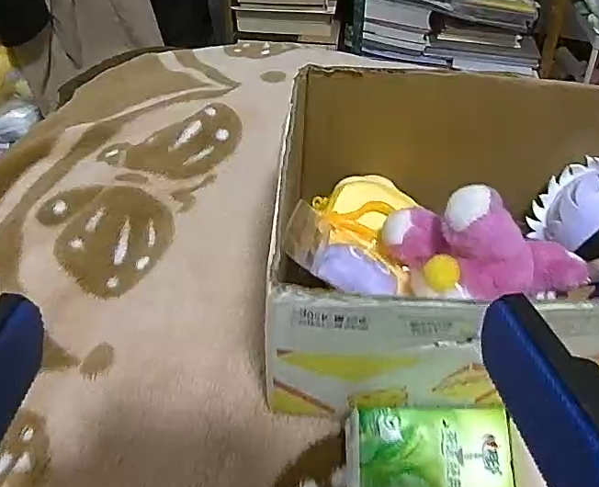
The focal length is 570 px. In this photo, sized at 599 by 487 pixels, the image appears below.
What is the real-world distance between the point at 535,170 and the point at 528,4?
0.876 meters

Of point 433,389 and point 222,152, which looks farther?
point 222,152

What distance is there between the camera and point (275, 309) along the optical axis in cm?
20.0

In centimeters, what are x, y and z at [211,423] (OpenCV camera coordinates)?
(-4.3, 9.3, 27.8)

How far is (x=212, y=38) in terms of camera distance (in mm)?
1151

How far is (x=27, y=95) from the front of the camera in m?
1.009

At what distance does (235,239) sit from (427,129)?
0.142 m

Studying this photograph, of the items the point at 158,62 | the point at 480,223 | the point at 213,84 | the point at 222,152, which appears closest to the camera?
the point at 480,223

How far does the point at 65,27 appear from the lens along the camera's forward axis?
0.977 m

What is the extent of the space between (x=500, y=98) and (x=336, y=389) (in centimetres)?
17.6

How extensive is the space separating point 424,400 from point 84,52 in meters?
1.036

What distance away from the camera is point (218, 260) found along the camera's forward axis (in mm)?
356

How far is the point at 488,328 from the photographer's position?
115 mm

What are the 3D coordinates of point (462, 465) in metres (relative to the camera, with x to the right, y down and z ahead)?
(0.073, 0.102, 0.234)

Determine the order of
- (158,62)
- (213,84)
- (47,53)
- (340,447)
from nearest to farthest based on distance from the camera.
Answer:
(340,447) → (213,84) → (158,62) → (47,53)

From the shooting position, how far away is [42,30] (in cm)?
93.3

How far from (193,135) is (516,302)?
372 mm

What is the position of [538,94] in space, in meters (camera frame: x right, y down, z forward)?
(0.135, -0.078, 0.288)

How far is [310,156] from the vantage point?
0.329 meters

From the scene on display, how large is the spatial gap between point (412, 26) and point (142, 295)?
934 millimetres

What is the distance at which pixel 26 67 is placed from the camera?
965 millimetres

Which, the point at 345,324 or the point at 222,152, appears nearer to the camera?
the point at 345,324

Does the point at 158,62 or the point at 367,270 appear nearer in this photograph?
the point at 367,270
